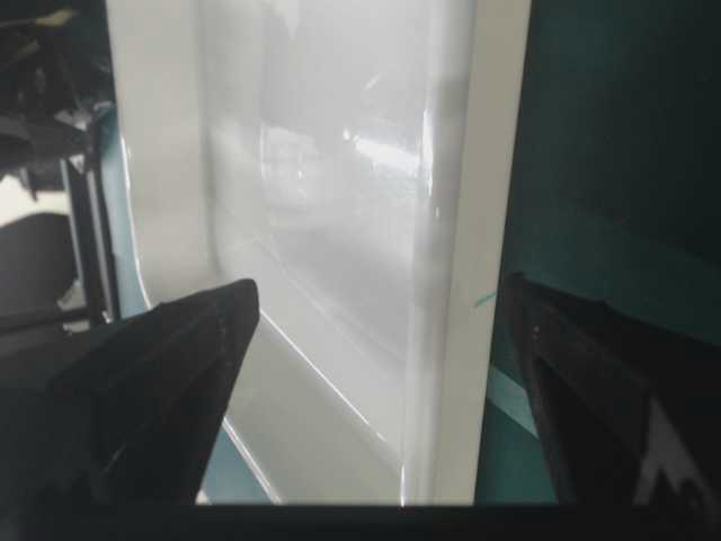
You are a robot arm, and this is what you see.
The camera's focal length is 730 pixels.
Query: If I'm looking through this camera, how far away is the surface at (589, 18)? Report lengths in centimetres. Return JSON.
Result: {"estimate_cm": 15.0}
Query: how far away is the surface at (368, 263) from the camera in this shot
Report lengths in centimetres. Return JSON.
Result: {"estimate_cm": 25.3}
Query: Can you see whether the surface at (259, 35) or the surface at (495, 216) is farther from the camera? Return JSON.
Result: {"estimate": "surface at (259, 35)"}
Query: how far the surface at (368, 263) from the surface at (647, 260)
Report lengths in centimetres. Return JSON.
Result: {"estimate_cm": 11.8}
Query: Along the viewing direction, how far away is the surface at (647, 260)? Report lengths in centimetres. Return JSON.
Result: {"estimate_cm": 14.8}
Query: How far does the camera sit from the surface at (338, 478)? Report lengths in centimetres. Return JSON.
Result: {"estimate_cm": 26.5}
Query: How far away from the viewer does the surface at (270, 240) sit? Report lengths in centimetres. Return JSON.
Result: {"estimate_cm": 32.9}
